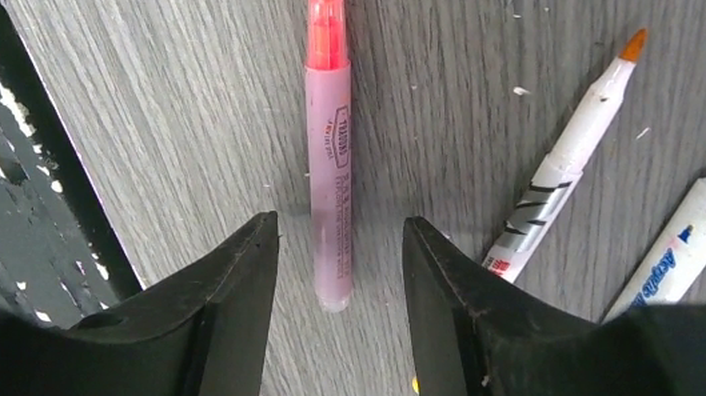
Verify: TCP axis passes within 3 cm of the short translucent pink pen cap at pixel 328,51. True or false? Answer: false
